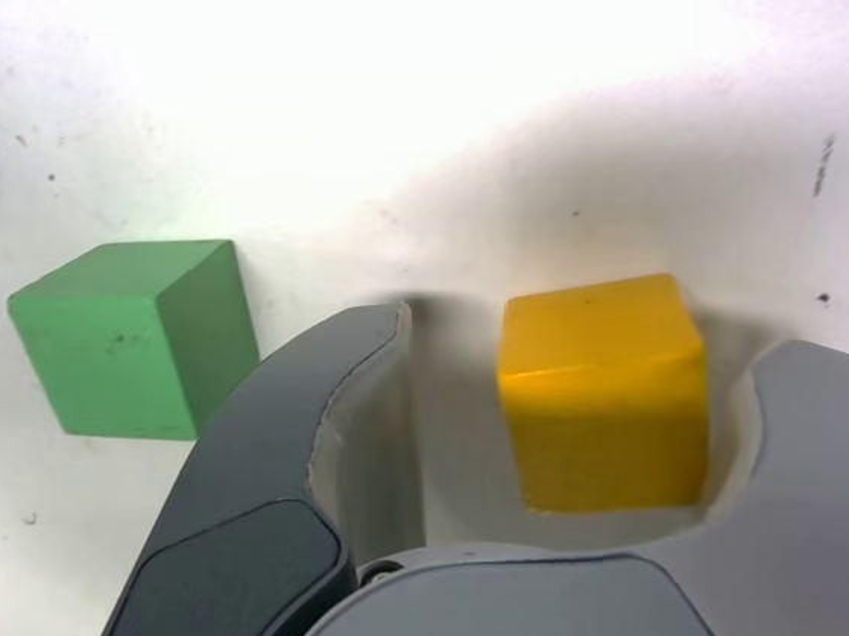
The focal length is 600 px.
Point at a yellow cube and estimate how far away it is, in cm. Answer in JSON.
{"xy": [606, 401], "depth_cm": 11.9}
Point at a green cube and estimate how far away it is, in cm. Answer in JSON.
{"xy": [122, 349], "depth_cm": 13.7}
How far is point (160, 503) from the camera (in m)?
0.225
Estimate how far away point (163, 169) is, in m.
0.155
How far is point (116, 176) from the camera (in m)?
0.158
